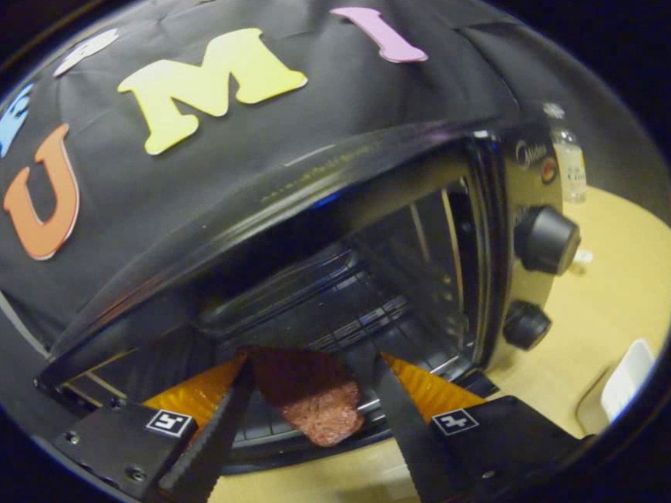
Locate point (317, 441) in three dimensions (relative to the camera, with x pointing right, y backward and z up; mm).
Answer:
(-7, -99, -123)

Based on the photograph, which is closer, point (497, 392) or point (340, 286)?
point (497, 392)

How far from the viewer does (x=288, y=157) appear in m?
0.442

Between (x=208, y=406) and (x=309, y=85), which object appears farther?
(x=309, y=85)

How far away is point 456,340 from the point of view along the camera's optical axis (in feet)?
0.490

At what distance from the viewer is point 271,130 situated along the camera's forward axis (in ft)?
1.381

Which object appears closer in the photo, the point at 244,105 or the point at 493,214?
the point at 493,214

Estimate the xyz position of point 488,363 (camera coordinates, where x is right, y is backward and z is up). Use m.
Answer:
(0.111, -0.133, -0.089)

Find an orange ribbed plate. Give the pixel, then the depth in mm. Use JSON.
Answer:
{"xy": [432, 387], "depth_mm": 98}

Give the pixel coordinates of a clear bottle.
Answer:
[567, 160]

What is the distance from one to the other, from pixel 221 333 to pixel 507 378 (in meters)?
0.307

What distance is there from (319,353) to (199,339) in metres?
0.187

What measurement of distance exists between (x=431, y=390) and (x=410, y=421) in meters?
0.027

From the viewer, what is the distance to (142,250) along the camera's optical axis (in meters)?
0.384

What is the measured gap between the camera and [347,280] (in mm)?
275

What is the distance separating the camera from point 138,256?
383 mm

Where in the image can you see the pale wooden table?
(617, 290)

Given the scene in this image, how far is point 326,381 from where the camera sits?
13.3cm

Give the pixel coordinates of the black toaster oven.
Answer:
(309, 190)

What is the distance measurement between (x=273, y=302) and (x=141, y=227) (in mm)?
346

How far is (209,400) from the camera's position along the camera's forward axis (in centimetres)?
8.3
